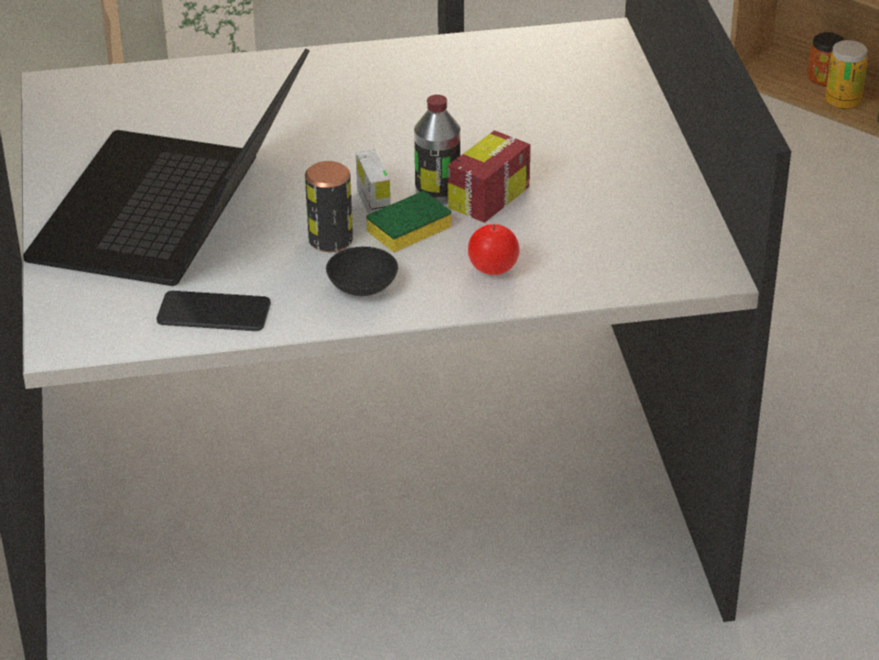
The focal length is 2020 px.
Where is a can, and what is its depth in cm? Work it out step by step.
Position in the image: (329, 206)
Endpoints: (326, 161), (331, 251)
Span in pixels = √((331 - 326)² + (251 - 161)²) = 90 px
Actual span ≈ 13.2 cm
Distance from the camera = focal length · actual span / span in pixels = 2020 · 13.2 / 90 = 296.3 cm
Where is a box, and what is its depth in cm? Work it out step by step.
Position in the image: (489, 176)
Endpoints: (449, 207), (528, 144)
Span in pixels = √((528 - 449)² + (207 - 144)²) = 101 px
Actual span ≈ 15.2 cm
Distance from the camera = focal length · actual span / span in pixels = 2020 · 15.2 / 101 = 304.0 cm
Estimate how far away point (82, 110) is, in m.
3.273
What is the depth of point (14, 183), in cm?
429.2
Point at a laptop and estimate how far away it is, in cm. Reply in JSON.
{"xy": [148, 203], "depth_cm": 304.3}
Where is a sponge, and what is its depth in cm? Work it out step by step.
Position in the image: (408, 221)
Endpoints: (373, 236), (444, 205)
Span in pixels = √((444 - 373)² + (236 - 205)²) = 77 px
Actual span ≈ 11.6 cm
Distance from the camera = focal length · actual span / span in pixels = 2020 · 11.6 / 77 = 304.3 cm
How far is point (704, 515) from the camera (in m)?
3.330
